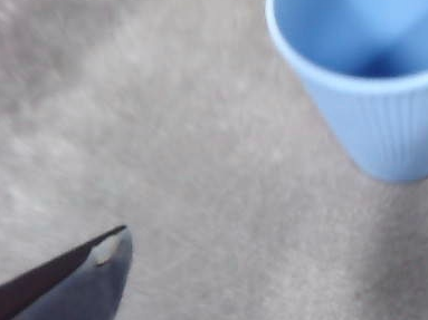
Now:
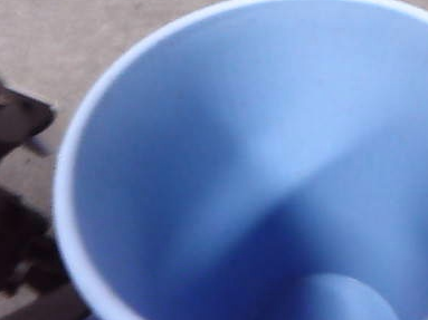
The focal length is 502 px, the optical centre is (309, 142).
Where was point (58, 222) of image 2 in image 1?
moved
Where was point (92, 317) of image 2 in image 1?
on the gripper
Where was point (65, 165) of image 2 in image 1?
moved
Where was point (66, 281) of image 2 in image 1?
on the gripper
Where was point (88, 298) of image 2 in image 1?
on the gripper
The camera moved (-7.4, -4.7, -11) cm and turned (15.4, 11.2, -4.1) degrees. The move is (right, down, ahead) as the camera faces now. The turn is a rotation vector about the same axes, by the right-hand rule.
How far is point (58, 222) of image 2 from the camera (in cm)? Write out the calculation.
Match in image 1: it moved, so can't triangulate
Estimated depth ~ 8.2 cm
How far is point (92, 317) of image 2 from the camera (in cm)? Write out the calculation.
Match in image 1: it moves with the camera, so can't triangulate
Estimated depth ~ 9.9 cm
